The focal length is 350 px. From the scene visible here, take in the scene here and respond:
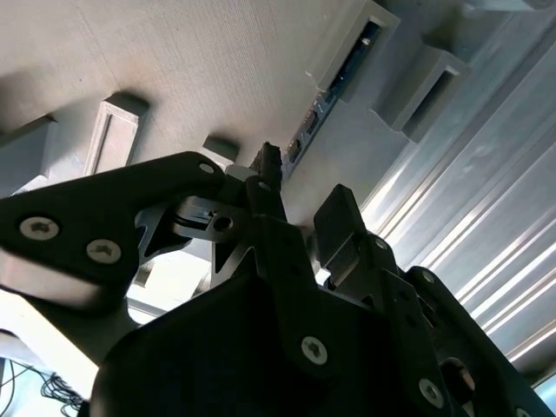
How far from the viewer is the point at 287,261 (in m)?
0.085

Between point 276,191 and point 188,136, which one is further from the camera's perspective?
point 188,136

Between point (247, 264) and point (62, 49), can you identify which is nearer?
point (247, 264)

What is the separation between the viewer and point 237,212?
109 millimetres

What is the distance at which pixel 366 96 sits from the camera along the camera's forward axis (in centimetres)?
16.1

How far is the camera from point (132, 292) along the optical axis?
23.6 cm

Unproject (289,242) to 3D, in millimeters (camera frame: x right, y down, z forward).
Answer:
(3, 10, 92)

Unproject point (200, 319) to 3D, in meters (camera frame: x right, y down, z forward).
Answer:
(-0.015, 0.022, 0.068)

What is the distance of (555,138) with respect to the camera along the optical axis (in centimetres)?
17.6

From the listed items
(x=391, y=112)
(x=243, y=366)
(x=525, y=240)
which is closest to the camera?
(x=243, y=366)

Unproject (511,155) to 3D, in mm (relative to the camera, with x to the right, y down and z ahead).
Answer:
(124, -27, 181)

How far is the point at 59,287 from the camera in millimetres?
63

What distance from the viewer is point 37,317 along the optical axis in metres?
0.064

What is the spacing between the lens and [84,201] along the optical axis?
0.077 metres

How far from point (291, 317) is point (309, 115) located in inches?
4.20

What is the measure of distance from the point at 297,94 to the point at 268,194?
66 millimetres

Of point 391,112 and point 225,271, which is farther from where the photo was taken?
point 391,112

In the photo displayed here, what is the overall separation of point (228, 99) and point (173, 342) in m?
0.124

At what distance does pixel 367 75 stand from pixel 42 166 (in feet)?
0.554

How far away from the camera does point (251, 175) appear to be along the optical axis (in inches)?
4.97

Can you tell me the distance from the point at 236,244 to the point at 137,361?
0.201ft

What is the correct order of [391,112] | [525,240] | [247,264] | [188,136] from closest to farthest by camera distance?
[247,264] < [391,112] < [188,136] < [525,240]

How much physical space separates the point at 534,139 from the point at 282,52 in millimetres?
137
